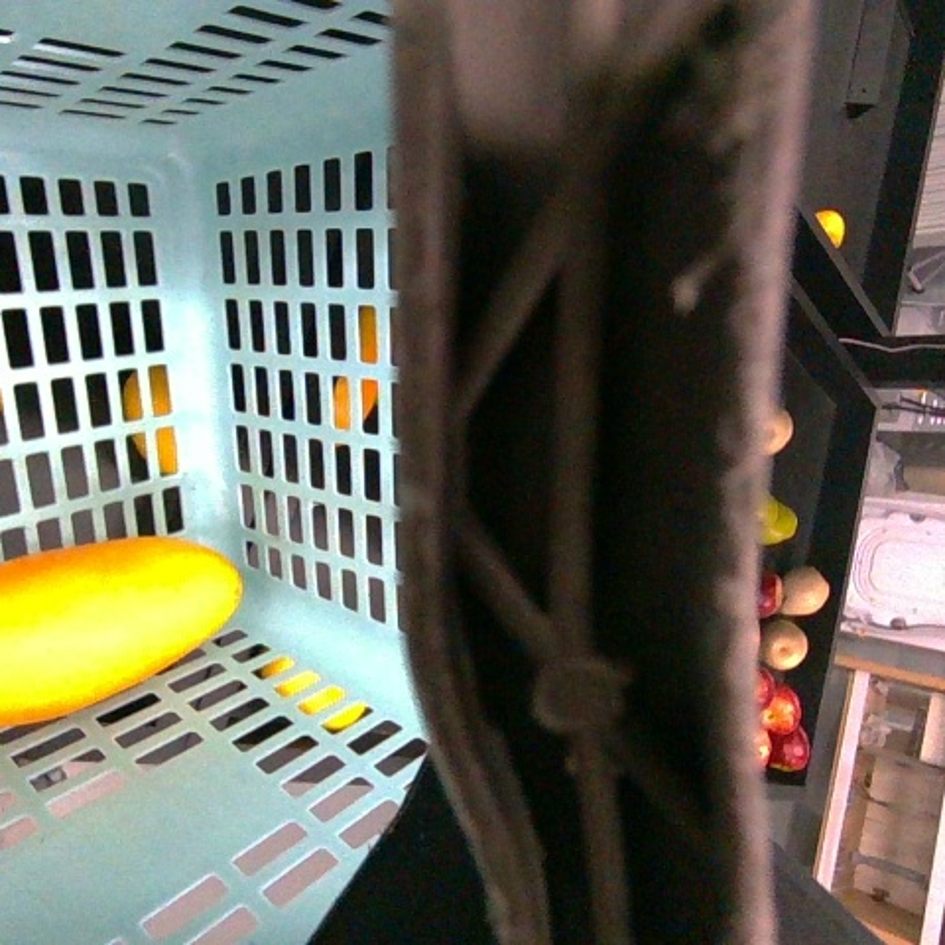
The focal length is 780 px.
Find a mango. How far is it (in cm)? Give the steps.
Position in the image: (62, 630)
Opposite edges: (33, 555), (92, 703)
Span in the image = sqrt((92 - 33)^2 + (703 - 555)^2) = 159 px
Real span: about 5.8 cm
Depth = focal length * real span / span in the image = 780 * 5.8 / 159 = 28.5 cm
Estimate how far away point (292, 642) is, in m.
0.339
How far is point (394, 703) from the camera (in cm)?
30.8
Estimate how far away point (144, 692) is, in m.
0.311
